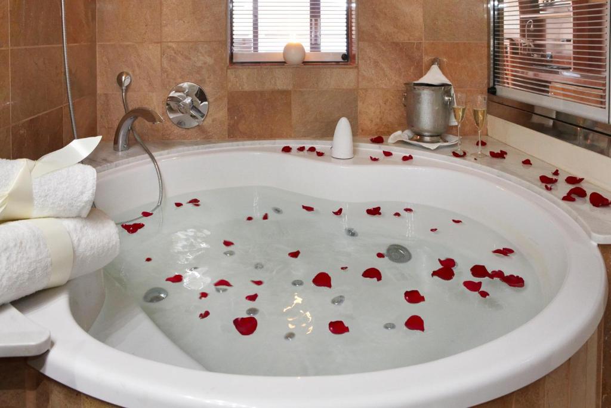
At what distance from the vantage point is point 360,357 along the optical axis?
4.21 feet

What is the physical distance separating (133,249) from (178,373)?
42.3 inches

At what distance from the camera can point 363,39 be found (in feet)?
9.90

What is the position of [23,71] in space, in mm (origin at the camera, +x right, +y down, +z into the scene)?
(-935, -439, 2029)

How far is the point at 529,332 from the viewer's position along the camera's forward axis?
102 centimetres

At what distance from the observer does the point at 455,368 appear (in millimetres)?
901

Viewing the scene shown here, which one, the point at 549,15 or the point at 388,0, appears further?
the point at 388,0

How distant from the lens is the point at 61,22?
7.70 ft

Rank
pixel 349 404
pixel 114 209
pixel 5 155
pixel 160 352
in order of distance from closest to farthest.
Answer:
pixel 349 404 < pixel 160 352 < pixel 5 155 < pixel 114 209

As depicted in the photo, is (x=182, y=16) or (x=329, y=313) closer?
(x=329, y=313)

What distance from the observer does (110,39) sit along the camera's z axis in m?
2.90

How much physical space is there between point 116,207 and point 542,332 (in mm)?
1678

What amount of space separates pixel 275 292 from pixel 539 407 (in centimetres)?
78

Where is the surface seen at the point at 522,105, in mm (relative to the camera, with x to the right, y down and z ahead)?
(963, -437, 2717)

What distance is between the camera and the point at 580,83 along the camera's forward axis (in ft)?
7.28

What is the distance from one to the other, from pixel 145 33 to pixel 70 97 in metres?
0.75

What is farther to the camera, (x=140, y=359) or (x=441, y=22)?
(x=441, y=22)

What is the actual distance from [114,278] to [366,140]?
1632 millimetres

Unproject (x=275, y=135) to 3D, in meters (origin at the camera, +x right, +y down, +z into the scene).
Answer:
(-0.15, -0.34, 3.05)

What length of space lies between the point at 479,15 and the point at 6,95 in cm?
221

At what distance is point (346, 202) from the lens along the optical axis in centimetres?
244

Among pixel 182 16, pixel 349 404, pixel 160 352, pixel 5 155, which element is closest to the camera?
pixel 349 404

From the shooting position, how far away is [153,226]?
84.0 inches
